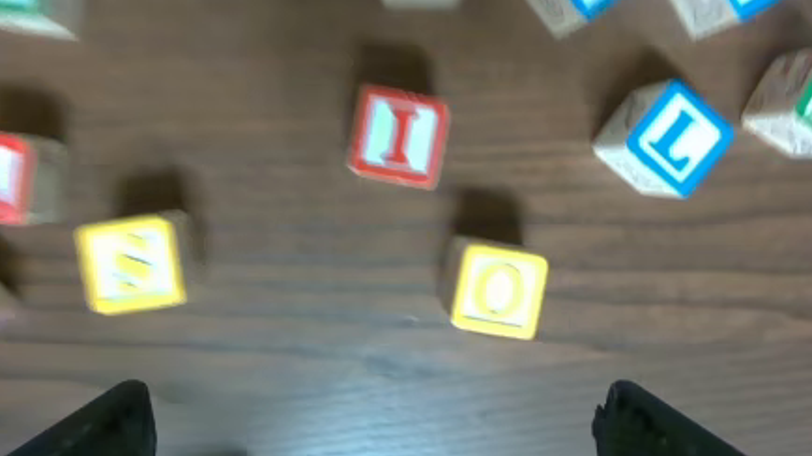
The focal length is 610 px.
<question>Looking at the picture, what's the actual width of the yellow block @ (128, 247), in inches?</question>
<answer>1.3 inches</answer>
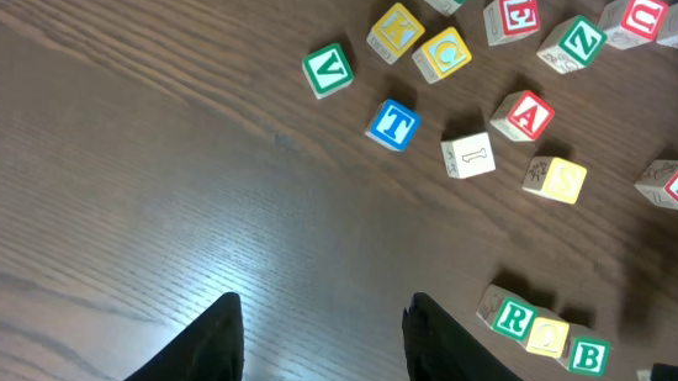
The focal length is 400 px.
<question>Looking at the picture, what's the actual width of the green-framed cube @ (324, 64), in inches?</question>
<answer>1.3 inches</answer>
